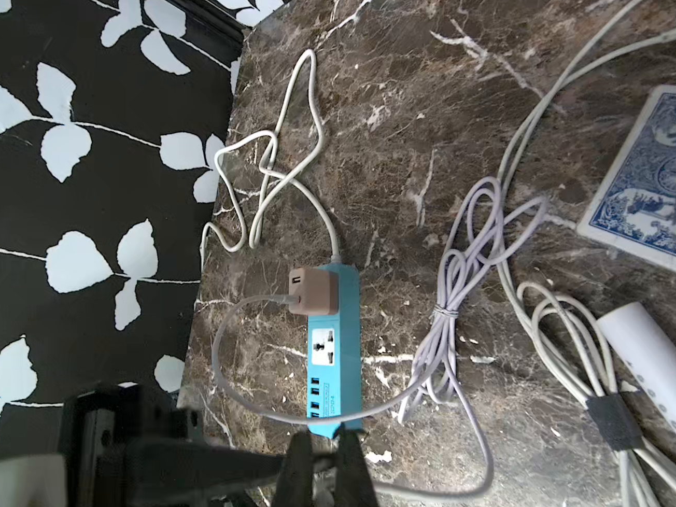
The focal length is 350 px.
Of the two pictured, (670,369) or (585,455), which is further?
(585,455)

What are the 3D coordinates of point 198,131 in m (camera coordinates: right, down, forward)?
(-0.290, -0.234, 0.698)

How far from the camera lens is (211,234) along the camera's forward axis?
0.66m

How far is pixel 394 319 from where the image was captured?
0.34 m

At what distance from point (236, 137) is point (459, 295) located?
52.5 centimetres

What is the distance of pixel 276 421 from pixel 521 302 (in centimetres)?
32.6

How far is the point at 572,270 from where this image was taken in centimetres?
24.6

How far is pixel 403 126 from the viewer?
0.37 metres

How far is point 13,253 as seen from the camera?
0.52 meters

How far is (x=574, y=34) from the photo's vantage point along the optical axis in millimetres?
265

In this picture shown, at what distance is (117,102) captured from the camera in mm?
595

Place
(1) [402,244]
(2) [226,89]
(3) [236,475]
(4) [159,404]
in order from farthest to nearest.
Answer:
(2) [226,89] > (1) [402,244] > (4) [159,404] > (3) [236,475]

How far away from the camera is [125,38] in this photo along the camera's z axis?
1.950ft

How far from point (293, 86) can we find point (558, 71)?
0.37 meters

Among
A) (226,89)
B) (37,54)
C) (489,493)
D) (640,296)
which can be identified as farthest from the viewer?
(226,89)

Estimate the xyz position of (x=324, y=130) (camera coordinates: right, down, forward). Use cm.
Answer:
(-2.0, -15.3, 46.2)

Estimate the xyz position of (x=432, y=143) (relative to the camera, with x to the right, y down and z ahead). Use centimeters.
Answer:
(9.0, -9.9, 33.9)

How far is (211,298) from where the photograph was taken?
0.62m

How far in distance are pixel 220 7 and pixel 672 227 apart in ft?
2.52

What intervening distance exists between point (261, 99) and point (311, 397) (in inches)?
18.59

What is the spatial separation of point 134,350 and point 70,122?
0.39 m

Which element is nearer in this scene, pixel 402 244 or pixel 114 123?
pixel 402 244

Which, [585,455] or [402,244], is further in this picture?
[402,244]
